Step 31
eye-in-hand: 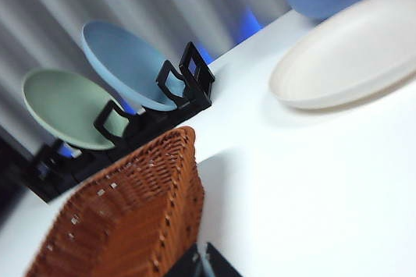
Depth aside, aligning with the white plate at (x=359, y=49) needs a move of one hundred seventy-five millimetres to the right and seventy millimetres up.
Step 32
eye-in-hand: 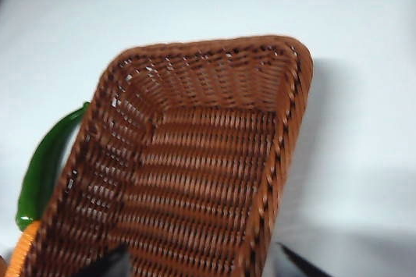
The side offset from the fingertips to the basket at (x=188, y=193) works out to twelve millimetres to the left.
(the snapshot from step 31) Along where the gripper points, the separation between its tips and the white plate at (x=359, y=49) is three hundred sixteen millimetres.
